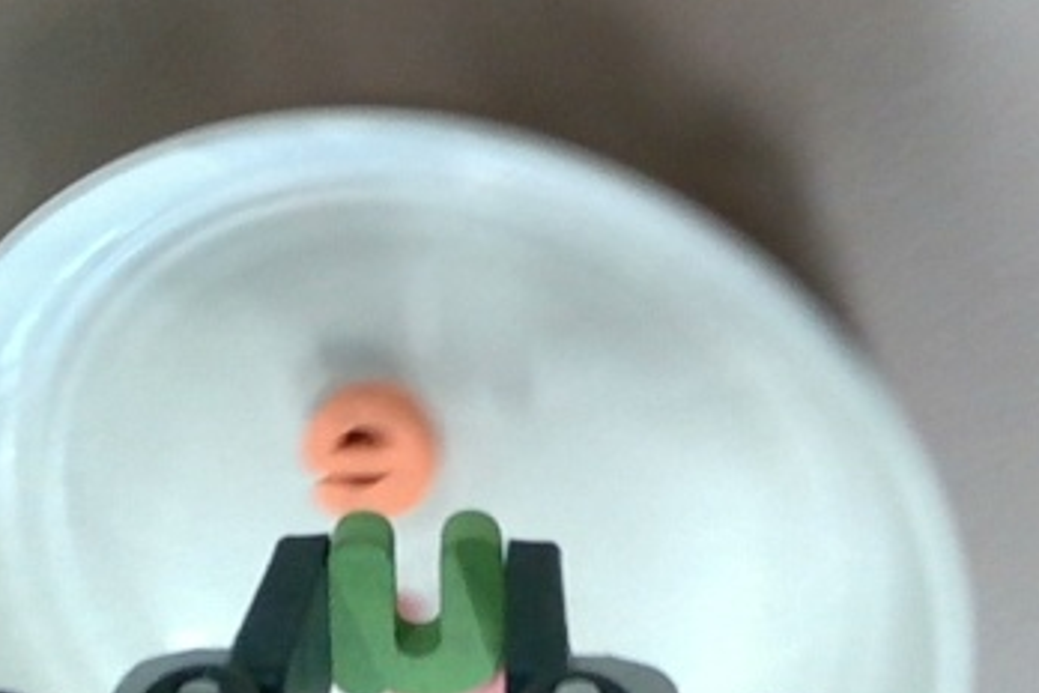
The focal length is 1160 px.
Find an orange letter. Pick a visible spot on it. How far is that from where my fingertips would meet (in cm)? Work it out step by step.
Where the fingertips would meet: pixel (424, 607), depth ≈ 16.4 cm
Orange letter: pixel (368, 443), depth ≈ 21.7 cm
Forward = object depth − fingertip depth = 21.7 − 16.4 = 5.3 cm
Right of the fingertips ≈ -1.4 cm
Down from the fingertips ≈ -1.2 cm
Total distance = √(forward² + right² + down²) = √(5.3² + (-1.4)² + (-1.2)²) = 5.6 cm
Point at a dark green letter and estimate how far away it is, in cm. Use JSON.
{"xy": [419, 667], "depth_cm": 15.5}
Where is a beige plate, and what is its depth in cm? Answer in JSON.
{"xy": [105, 449], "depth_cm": 23.1}
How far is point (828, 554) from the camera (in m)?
0.210
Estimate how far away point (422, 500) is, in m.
0.222
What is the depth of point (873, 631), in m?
0.208
